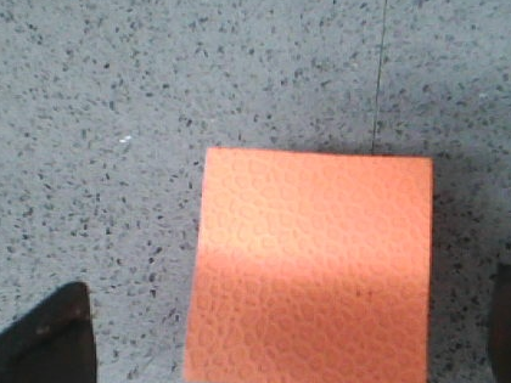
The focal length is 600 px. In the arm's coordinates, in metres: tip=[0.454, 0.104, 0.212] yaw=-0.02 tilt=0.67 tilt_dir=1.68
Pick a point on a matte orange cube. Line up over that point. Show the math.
Matte orange cube: at (312, 271)
Going straight down, the gripper lands at: (309, 324)
Error right in the picture ≈ 0.001 m
Error up in the picture ≈ 0.013 m
Picture right, in the arm's axes = (cos(yaw), sin(yaw)) = (cos(-0.02), sin(-0.02)) = (1.000, -0.020)
Picture up, in the arm's axes = (-sin(yaw), cos(yaw)) = (0.020, 1.000)
Move = error right · picture right + error up · picture up = 0.001 · (1.000, -0.020) + 0.013 · (0.020, 1.000) = (0.001, 0.013) m
New position = tip + move = (0.454, 0.104) + (0.001, 0.013) = (0.455, 0.117) m
Length of the move = √(0.001² + 0.013²) = 0.013 m
Lined up to begin with (within 0.02 m)? 0.013 < 0.02, so yes
